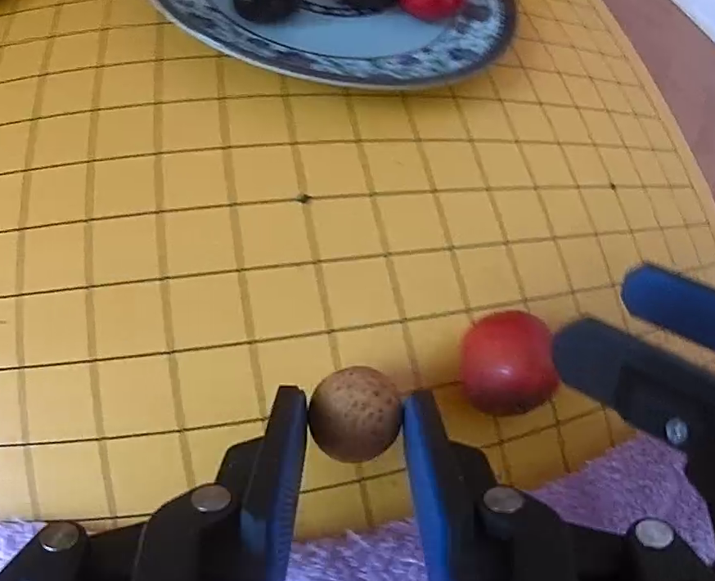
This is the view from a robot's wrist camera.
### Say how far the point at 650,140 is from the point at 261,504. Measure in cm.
roughly 25.8 cm

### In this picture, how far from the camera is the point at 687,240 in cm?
roughly 21.0 cm

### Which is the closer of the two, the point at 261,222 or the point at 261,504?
the point at 261,504

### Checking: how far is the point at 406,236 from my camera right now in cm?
roughly 16.7 cm

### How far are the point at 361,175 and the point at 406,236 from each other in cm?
roughly 2.7 cm

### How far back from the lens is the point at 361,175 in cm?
roughly 17.1 cm

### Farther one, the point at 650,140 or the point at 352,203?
the point at 650,140

